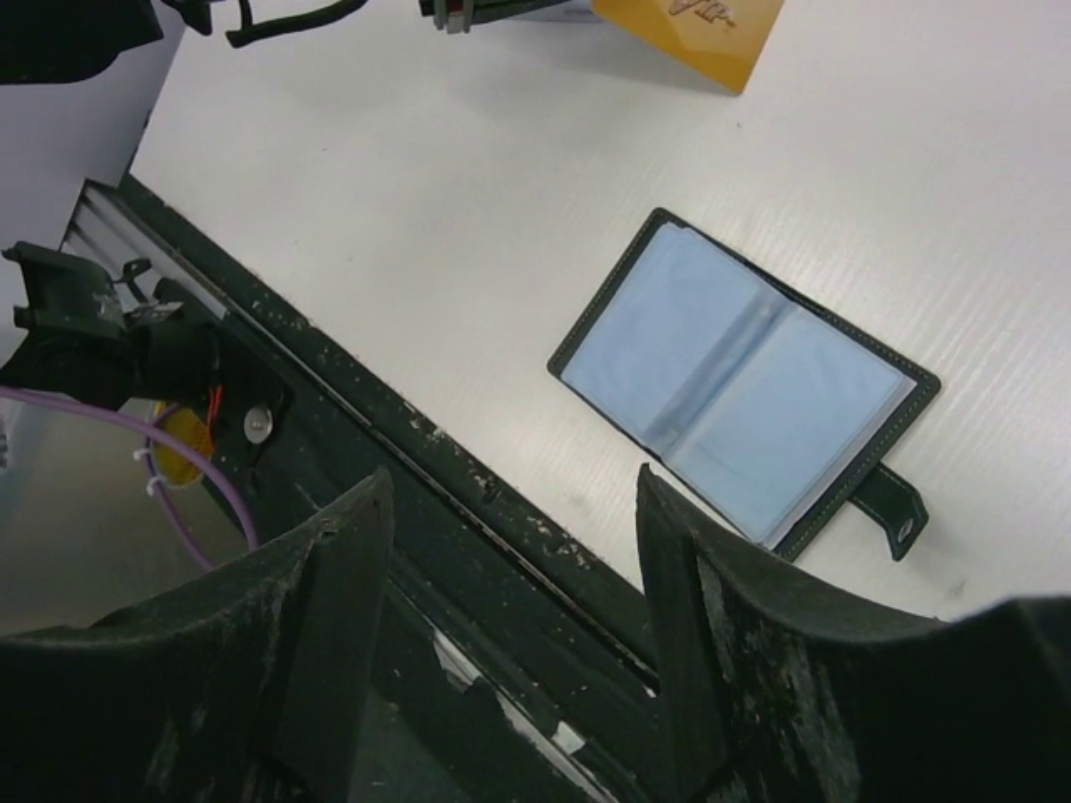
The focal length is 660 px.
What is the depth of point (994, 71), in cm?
27.1
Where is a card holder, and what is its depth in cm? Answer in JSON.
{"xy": [772, 405], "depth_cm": 29.8}
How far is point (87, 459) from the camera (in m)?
0.60
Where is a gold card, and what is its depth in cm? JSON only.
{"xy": [720, 37], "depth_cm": 31.7}
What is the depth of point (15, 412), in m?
0.68
